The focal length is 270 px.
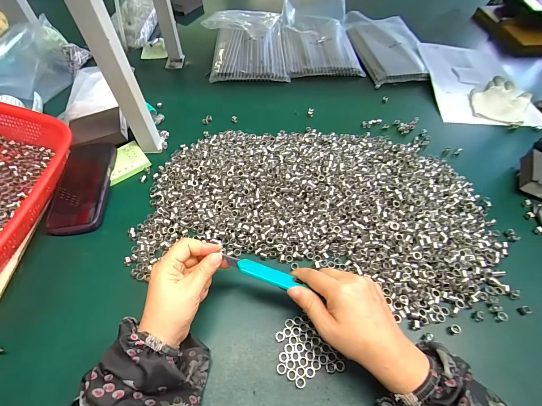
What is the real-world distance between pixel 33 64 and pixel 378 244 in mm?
824

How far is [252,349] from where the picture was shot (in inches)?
11.90

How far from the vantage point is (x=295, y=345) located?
0.978ft

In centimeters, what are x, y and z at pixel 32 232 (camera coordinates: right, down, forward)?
(-35.1, 4.4, 39.0)

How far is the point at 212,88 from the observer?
0.633 metres

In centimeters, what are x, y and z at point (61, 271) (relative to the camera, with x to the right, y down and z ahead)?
(-28.9, 9.5, 36.5)

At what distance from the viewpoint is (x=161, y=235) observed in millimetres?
381

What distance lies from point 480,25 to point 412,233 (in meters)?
0.930

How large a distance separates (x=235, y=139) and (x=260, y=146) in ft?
0.166

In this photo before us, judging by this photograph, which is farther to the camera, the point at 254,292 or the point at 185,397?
the point at 254,292

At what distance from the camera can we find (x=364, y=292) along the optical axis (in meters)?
0.252

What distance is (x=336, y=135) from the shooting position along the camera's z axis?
0.521 m

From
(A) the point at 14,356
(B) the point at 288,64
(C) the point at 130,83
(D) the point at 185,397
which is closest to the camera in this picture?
(D) the point at 185,397

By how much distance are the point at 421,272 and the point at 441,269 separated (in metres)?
0.032

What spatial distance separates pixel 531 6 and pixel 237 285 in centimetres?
108.0

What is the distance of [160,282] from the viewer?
261 millimetres

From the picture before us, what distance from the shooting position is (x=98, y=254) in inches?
15.43

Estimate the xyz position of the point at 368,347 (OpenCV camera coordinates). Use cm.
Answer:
(8.5, 12.6, 23.0)

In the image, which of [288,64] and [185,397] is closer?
[185,397]

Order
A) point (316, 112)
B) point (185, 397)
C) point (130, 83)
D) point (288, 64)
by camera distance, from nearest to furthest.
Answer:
point (185, 397) < point (130, 83) < point (316, 112) < point (288, 64)

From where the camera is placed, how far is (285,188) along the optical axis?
0.406m

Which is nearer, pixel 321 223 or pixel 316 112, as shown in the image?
pixel 321 223

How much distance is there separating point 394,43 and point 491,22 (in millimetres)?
389
